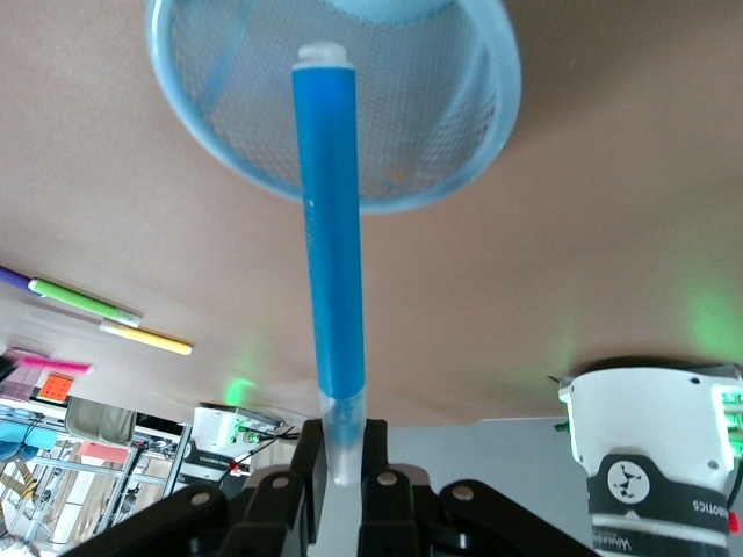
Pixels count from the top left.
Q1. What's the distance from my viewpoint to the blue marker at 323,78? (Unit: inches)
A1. Roughly 3.9 in.

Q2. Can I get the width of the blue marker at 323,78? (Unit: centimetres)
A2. Roughly 1.4 cm.

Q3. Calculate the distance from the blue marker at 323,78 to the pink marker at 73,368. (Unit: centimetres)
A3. Roughly 116.9 cm.

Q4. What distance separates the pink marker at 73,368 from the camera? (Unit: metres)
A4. Roughly 1.020 m.

